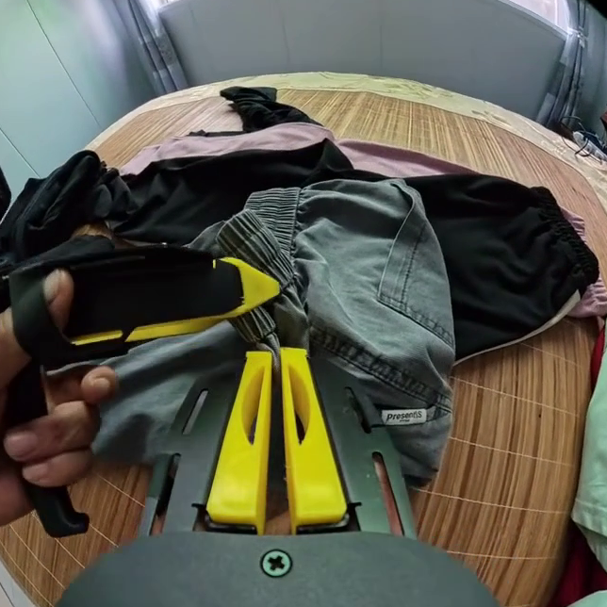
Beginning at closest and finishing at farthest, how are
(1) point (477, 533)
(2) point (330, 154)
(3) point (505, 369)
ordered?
(1) point (477, 533), (3) point (505, 369), (2) point (330, 154)

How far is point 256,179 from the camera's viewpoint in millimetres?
409

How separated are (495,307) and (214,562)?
361 mm

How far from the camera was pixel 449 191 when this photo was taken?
35.8 cm

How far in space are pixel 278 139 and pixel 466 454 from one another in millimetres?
606

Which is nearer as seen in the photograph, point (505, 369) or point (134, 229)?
point (505, 369)

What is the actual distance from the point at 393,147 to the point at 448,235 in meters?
0.267

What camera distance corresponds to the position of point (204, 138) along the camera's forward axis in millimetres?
597

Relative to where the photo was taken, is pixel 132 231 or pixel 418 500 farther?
pixel 132 231

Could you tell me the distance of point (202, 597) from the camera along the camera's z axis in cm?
2.6

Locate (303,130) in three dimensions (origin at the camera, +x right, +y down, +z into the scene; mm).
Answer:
(8, -360, 498)

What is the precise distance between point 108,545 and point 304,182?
55.8cm

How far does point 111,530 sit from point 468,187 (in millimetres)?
696

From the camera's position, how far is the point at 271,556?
0.036 metres

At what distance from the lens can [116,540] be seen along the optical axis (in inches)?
6.92

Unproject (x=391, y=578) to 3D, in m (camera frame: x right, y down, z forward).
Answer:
(0.020, 0.053, 0.032)

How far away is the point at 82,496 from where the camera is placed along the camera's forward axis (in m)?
0.203

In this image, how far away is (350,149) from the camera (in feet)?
1.617

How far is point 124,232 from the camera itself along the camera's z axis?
414 millimetres

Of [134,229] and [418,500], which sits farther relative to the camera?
[134,229]

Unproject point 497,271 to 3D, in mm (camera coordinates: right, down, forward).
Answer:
(259, -55, 308)

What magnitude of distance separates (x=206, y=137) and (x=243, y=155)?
0.306 m

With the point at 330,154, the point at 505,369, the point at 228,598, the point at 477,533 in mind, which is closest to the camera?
the point at 228,598
